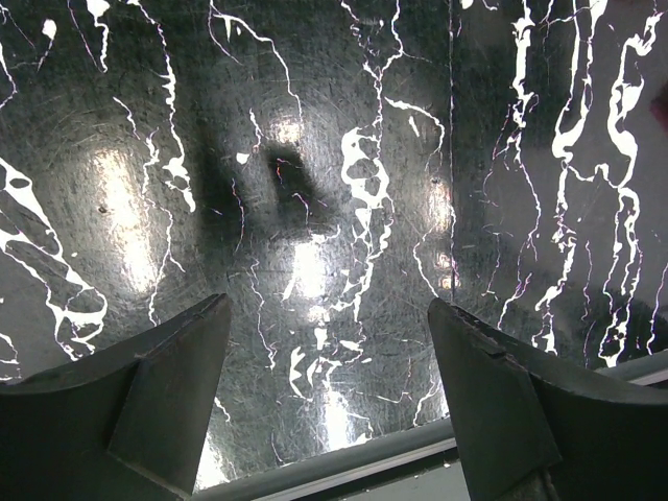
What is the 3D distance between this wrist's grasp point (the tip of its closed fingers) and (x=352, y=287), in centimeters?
8.7

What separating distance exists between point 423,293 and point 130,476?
196 millimetres

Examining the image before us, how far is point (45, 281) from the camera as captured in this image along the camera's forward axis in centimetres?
19.2

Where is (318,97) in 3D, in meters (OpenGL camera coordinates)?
(-0.008, 0.077, -0.198)

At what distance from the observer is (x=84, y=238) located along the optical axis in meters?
0.191

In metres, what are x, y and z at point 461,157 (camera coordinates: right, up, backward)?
(0.071, 0.055, -0.227)

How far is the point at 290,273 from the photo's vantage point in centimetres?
22.3

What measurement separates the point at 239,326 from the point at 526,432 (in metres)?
0.173

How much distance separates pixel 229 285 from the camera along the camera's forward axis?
0.709 ft

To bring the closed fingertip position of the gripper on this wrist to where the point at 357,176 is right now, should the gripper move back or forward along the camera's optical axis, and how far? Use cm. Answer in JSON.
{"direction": "forward", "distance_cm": 6.6}

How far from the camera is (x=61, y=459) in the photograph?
6.0cm

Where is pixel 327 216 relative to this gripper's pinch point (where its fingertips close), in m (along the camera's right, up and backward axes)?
(-0.003, 0.039, -0.069)

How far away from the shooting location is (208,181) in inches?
7.76

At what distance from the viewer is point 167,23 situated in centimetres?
17.3

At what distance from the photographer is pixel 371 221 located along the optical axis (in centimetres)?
22.6

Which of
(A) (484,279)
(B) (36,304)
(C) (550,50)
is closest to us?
(B) (36,304)

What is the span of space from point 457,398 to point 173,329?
0.269 ft

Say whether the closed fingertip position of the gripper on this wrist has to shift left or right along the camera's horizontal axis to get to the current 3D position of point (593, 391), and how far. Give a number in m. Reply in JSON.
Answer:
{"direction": "right", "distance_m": 0.045}

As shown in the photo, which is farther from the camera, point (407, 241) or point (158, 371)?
point (407, 241)

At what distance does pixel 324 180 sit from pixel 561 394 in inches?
6.44

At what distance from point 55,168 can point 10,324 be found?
0.262ft

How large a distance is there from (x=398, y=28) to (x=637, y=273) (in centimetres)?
24.4

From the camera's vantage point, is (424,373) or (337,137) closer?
(337,137)

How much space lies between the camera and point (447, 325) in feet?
0.426

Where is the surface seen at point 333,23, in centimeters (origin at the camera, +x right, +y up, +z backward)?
(-0.1, 10.8, -19.0)

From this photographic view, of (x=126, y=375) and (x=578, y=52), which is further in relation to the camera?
(x=578, y=52)

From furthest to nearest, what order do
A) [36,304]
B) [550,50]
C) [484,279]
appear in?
[484,279], [550,50], [36,304]
